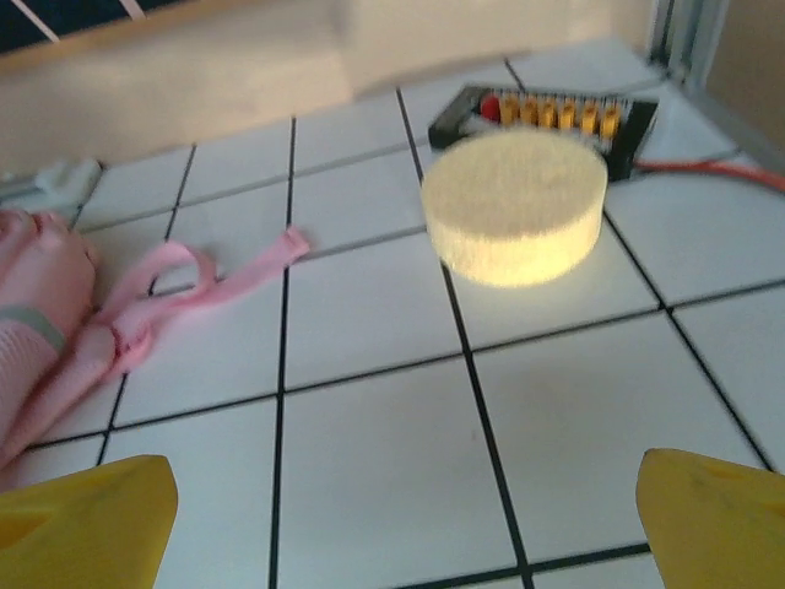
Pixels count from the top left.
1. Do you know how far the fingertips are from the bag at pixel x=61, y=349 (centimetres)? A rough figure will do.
The gap is 25 centimetres.
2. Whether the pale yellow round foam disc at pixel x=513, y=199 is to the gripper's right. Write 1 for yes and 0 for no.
1
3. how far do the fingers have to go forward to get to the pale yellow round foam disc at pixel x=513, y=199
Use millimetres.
191 millimetres.
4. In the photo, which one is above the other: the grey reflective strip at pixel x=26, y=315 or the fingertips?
In the photo, the grey reflective strip at pixel x=26, y=315 is above the fingertips.
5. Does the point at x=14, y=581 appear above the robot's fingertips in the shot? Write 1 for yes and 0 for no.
0.
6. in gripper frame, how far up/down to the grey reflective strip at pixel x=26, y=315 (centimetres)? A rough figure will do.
It's 5 centimetres down.
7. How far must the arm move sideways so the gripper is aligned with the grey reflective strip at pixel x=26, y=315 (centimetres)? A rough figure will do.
Approximately 19 centimetres to the left.
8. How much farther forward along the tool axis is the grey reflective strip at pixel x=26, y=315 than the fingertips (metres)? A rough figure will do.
Something like 0.15 metres.
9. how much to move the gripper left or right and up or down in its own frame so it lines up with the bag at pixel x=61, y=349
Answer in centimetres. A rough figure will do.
It's 19 centimetres to the left and 7 centimetres down.
